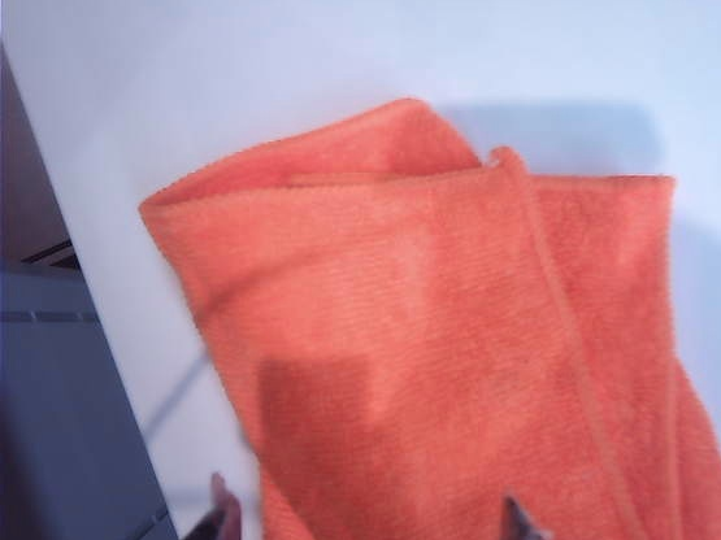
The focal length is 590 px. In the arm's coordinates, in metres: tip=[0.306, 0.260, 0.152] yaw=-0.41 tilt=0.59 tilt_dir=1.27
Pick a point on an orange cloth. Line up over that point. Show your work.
Orange cloth: pixel (428, 353)
Where the gripper would land: (414, 413)
Error right in the picture ~ 0.004 m
Error up in the picture ~ 0.017 m
Picture right, in the arm's axes = (cos(yaw), sin(yaw)) = (cos(-0.41), sin(-0.41)) = (0.917, -0.399)
Picture up, in the arm's axes = (-sin(yaw), cos(yaw)) = (0.399, 0.917)
Move = error right * picture right + error up * picture up = 0.004 * (0.917, -0.399) + 0.017 * (0.399, 0.917) = (0.010, 0.014) m
Target = tip + move = (0.306, 0.260) + (0.010, 0.014) = (0.316, 0.274) m
Distance to move = sqrt(0.010**2 + 0.014**2) = 0.017 m
Lined up before moving (within 0.02 m)? 0.017 < 0.02, so yes
